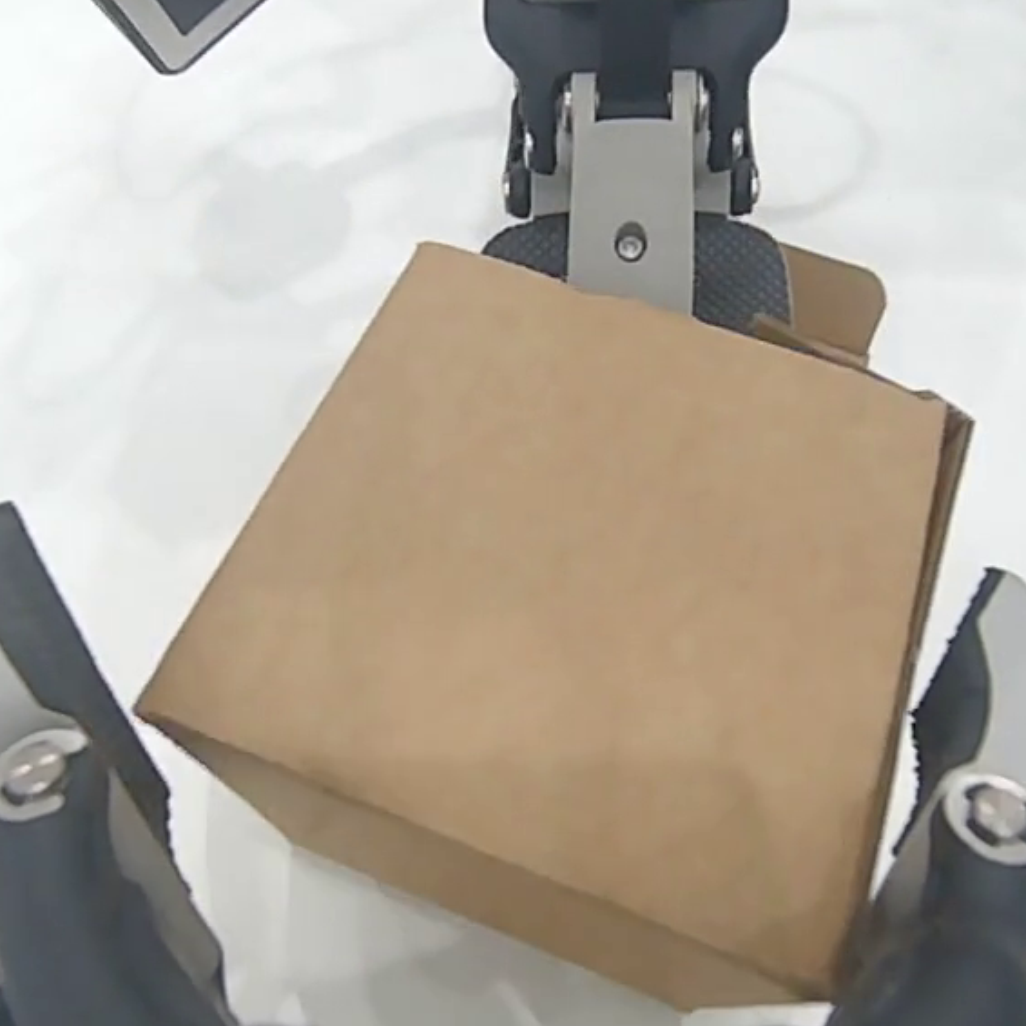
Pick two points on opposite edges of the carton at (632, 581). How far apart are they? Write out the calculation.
Real span ≈ 8.3 cm
Endpoints: (298, 440), (909, 699)
Span in the image = sqrt((909 - 298)^2 + (699 - 440)^2) = 664 px
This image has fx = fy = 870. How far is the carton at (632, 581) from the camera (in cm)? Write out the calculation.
Distance = focal length * real span / span in the image = 870 * 8.3 / 664 = 10.9 cm
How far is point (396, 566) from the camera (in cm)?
10.7
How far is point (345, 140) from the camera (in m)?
0.26
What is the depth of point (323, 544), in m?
0.11
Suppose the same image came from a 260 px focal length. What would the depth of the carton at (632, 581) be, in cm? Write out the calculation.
Distance = focal length * real span / span in the image = 260 * 8.3 / 664 = 3.2 cm
